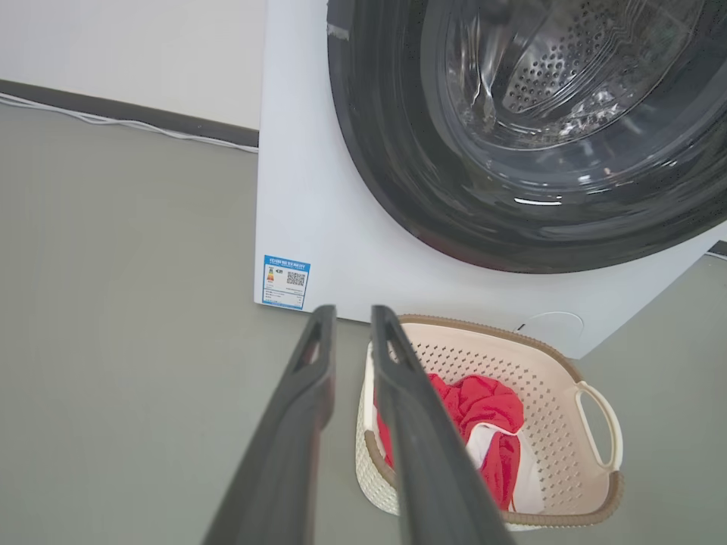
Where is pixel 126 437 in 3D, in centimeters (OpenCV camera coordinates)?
(-32.1, 22.4, 47.8)

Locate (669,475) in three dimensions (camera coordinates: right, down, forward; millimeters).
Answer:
(561, 373, 643)

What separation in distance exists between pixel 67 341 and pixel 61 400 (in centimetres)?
10.5

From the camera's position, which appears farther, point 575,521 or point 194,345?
point 194,345

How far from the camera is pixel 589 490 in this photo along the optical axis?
469mm

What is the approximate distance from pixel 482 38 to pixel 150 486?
648 millimetres

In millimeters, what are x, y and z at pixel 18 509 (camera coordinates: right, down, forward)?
(-408, 280, 397)

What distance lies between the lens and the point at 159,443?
483 mm

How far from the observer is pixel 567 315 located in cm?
64.3

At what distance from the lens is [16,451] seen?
0.439 metres

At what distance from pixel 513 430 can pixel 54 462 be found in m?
0.623

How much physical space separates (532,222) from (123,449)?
0.621 meters

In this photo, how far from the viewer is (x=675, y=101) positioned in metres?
0.423

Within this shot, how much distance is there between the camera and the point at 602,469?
1.531 feet

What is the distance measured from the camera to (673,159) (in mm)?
447

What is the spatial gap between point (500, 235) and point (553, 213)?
7.2cm

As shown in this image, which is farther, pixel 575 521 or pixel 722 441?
pixel 722 441

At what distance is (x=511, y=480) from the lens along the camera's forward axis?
506 millimetres

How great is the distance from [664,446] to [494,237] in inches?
23.46

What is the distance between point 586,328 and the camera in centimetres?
66.1

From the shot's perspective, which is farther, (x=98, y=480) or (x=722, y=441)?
(x=722, y=441)
